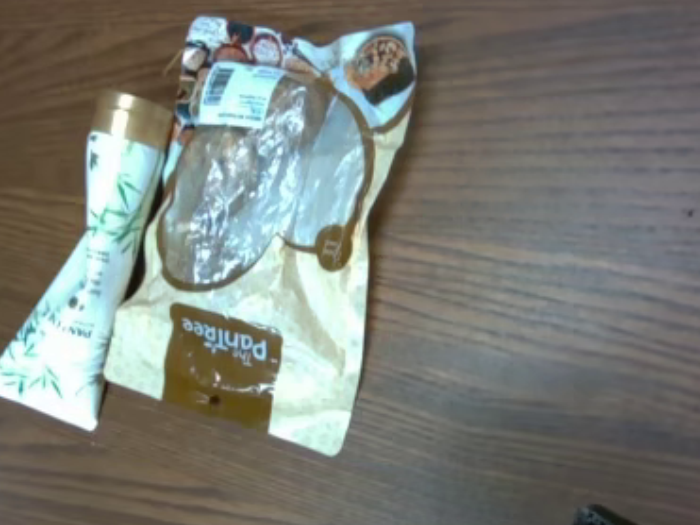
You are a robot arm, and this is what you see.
camera to the pasta packet distance pls
34 centimetres
What's the real length of the pasta packet, longest dimension?
22 centimetres
